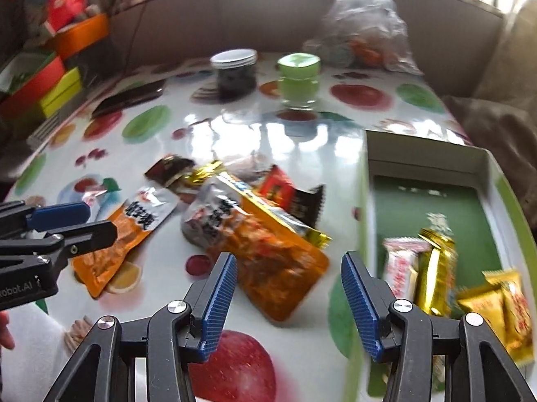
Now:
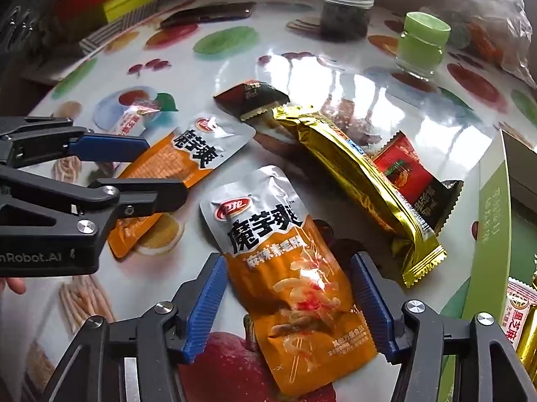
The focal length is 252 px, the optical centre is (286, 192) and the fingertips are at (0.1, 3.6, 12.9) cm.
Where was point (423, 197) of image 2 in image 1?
[293, 206]
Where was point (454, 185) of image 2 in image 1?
[320, 189]
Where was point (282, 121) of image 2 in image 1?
[194, 180]
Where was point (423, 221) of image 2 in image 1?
[300, 222]
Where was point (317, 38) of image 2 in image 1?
[216, 102]
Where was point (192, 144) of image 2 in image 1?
[137, 213]
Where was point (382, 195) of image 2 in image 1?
[268, 214]
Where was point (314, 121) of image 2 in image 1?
[217, 173]
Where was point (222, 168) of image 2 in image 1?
[158, 228]
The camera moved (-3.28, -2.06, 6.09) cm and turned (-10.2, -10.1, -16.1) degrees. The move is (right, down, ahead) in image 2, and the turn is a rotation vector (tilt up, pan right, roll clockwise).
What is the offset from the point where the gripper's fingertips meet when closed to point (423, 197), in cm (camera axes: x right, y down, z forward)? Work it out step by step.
Same point in image 1: (293, 206)
Lens distortion: too large to triangulate
Depth by eye ~ 12.1 cm
Right of the camera ~ 7.3 cm
Down from the camera ~ 0.3 cm
From the fingertips = (right, down, depth) - fingertips = (7.3, 0.3, 12.1) - (0.1, 3.6, 12.9) = (7.2, -3.3, -0.8) cm
Between the fingers? no
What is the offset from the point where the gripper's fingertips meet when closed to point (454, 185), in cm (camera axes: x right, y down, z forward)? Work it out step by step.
Same point in image 1: (320, 189)
Lens distortion: too large to triangulate
Depth by eye ~ 12.0 cm
Right of the camera ~ 9.5 cm
Down from the camera ~ -0.4 cm
From the fingertips = (right, down, depth) - fingertips = (9.5, -0.4, 12.0) - (0.1, 3.6, 12.9) = (9.4, -4.0, -0.9) cm
Between the fingers? no
